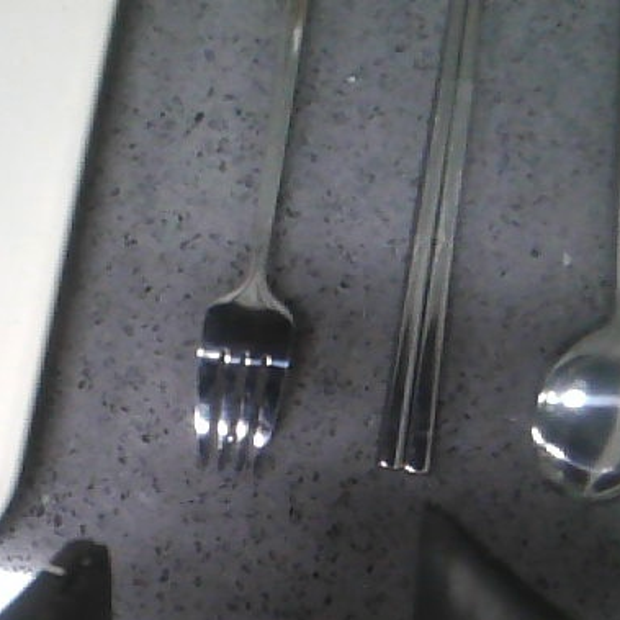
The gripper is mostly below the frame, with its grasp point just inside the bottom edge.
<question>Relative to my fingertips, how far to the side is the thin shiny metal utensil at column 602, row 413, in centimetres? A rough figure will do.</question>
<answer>The arm's lateral step to align the jaws with the thin shiny metal utensil at column 602, row 413 is 9cm right.</answer>
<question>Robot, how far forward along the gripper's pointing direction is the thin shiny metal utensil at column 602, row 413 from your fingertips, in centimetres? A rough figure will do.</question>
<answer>In the gripper's forward direction, the gap from the tips to the thin shiny metal utensil at column 602, row 413 measures 10cm.</answer>
